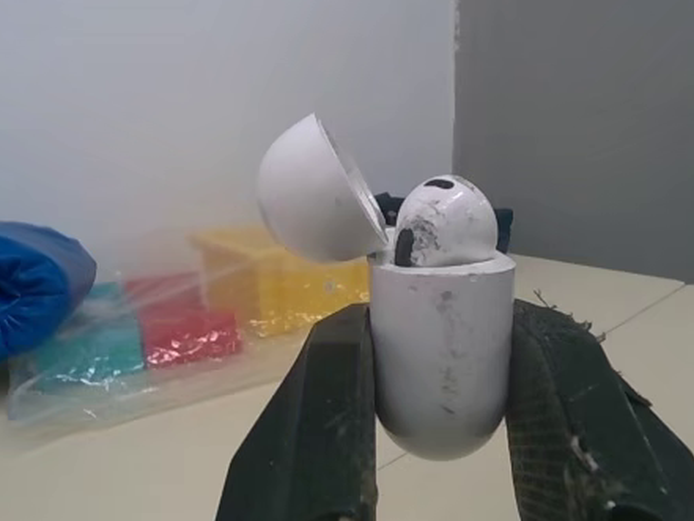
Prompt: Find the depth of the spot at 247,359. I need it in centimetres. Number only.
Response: 44.7

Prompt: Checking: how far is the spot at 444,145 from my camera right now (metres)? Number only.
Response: 0.905

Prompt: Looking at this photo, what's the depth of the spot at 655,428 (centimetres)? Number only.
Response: 6.2

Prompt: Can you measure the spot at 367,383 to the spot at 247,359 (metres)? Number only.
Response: 0.384

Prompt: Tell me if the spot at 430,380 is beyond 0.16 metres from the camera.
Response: no

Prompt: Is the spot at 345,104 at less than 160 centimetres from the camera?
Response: yes

